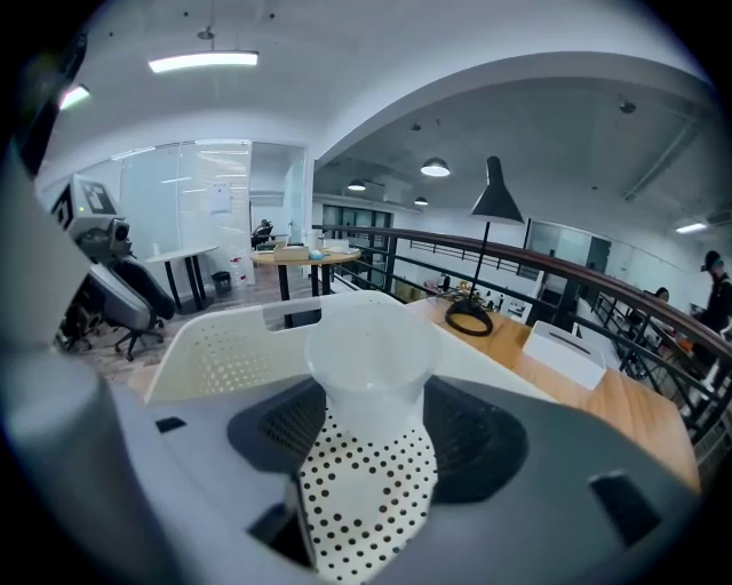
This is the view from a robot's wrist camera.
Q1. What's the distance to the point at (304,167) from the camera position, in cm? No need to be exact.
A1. The point at (304,167) sits about 241 centimetres away.

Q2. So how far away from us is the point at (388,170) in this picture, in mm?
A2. It's about 4889 millimetres away.

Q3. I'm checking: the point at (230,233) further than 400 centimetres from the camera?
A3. no

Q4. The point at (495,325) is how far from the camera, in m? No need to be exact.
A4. Roughly 0.46 metres from the viewpoint.

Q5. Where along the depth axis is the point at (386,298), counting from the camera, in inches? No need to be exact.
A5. It's 9 inches away.

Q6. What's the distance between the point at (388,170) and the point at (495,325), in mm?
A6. 5961 millimetres or so.

